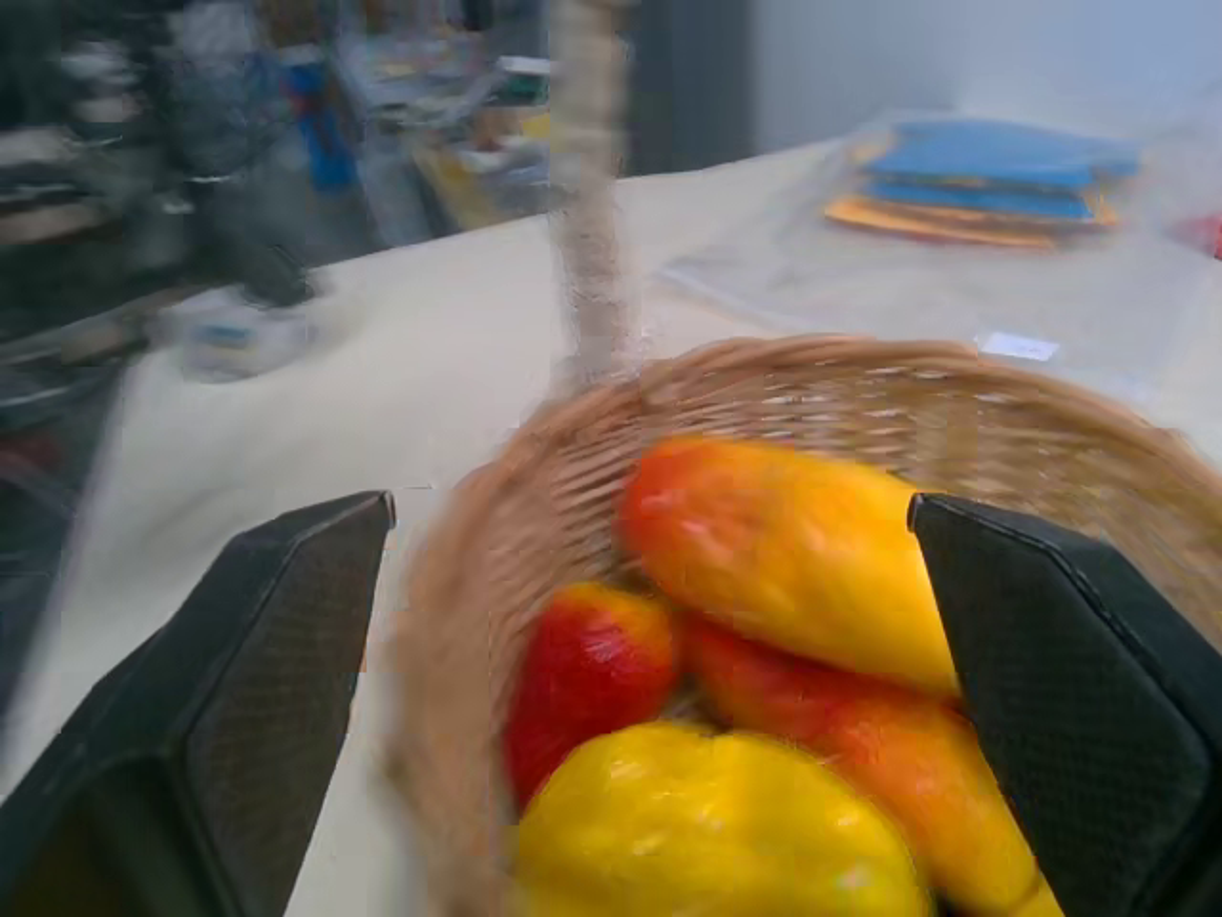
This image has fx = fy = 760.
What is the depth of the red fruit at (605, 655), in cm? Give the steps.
True size ≈ 5.5 cm
Endpoints: (506, 723), (667, 614)
Size in pixels = sqrt((667 - 506)^2 + (723 - 614)^2) = 194 px
Depth = focal length * true size / size in pixels = 760 * 5.5 / 194 = 21.5 cm
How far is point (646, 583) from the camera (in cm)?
24.9
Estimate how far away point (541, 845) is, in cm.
16.0
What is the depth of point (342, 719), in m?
0.08
